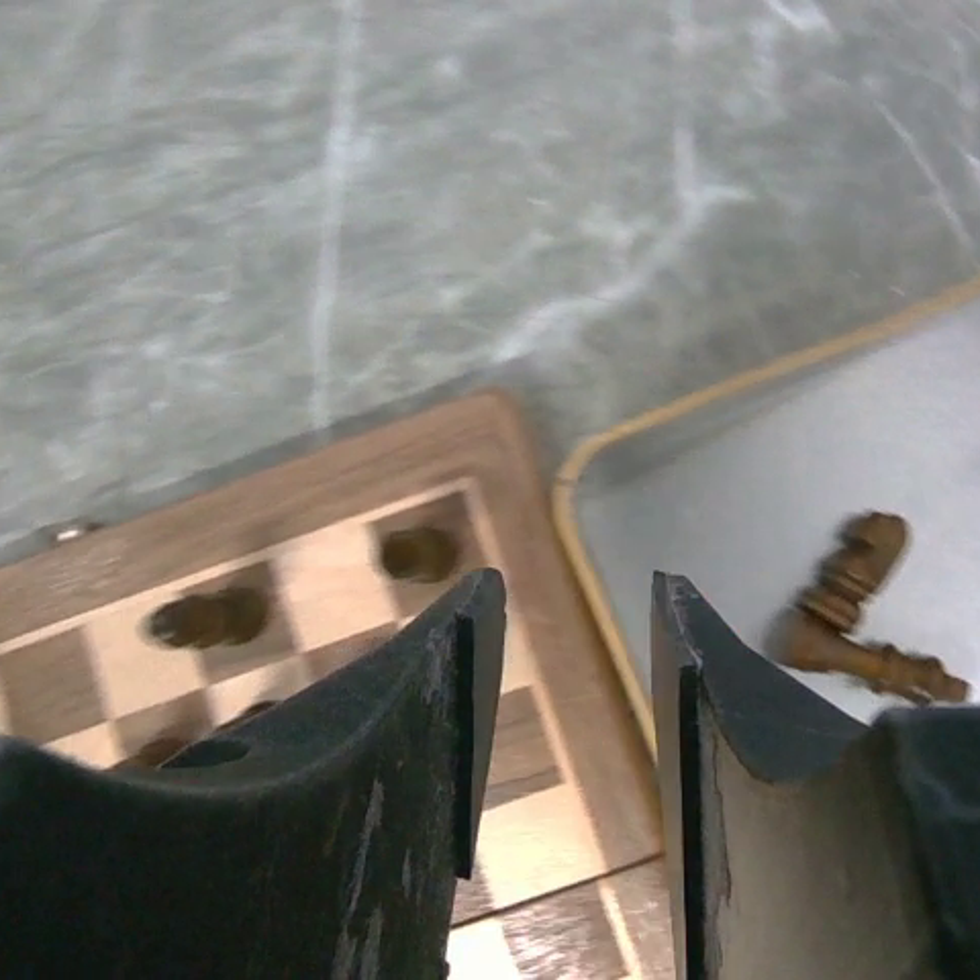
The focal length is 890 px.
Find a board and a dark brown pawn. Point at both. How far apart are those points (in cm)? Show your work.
Board: at (25, 644), depth ~ 26.4 cm
Dark brown pawn: at (417, 552), depth ~ 25.3 cm
Gap across the image ~ 12.4 cm
Depth gap = 26.4 - 25.3 = 1.1 cm
Straight-line distance = sqrt(gap across the image**2 + depth gap**2) = sqrt(12.4**2 + 1.1**2) = 12.4 cm
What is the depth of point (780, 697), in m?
0.09
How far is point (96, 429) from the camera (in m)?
0.29
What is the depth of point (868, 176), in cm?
28.9
